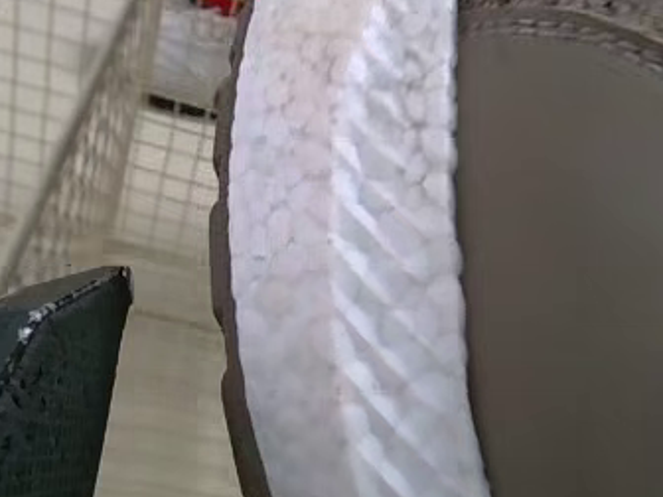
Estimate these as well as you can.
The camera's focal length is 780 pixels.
From the lens, point <598, 56> is about 7.8 cm away.
A straight line from point <28, 302> to point <531, 4> would be 6.0 cm long.
The distance separating point <598, 56> and point <241, 314> is roughly 4.4 cm.
Point <28, 302> is at a depth of 7.8 cm.
Point <614, 391> lies at roughly 7.0 cm from the camera.
Measured point to point, point <589, 434> and point <377, 217> are 2.7 cm apart.
From the viewpoint of this photo, point <377, 217> is 7.2 cm away.
